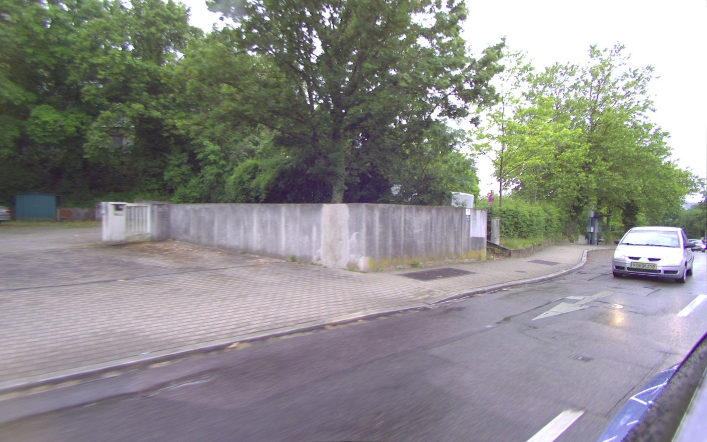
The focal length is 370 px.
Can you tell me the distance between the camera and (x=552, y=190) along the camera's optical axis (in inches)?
1232

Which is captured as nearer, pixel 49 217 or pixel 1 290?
pixel 1 290

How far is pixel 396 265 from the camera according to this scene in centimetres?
1016

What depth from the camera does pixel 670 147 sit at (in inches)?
1037

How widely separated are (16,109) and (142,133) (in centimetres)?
780

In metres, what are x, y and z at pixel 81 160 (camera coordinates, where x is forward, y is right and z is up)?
(27.89, -20.36, 4.15)

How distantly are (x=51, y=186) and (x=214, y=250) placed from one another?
28287 millimetres

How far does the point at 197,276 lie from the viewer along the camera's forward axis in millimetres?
7746

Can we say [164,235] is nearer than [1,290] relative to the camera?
No

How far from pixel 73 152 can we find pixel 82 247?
2153cm

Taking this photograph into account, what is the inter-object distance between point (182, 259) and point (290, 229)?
288 cm

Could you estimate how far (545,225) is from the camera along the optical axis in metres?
22.9

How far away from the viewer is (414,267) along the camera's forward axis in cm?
1033

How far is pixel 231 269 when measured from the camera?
8.58 metres

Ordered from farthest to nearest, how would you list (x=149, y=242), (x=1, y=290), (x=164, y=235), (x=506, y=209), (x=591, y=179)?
1. (x=591, y=179)
2. (x=506, y=209)
3. (x=164, y=235)
4. (x=149, y=242)
5. (x=1, y=290)

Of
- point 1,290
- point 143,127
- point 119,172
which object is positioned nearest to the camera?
point 1,290

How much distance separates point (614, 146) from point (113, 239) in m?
31.4

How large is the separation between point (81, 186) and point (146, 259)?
24.7 metres

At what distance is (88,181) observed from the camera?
2853cm

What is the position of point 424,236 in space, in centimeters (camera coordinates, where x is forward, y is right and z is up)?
(1096, 227, -56)

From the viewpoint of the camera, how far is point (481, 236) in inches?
510

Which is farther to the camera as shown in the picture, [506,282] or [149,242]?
[149,242]

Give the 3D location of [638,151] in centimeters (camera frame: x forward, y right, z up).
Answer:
(2722, 2157, 465)
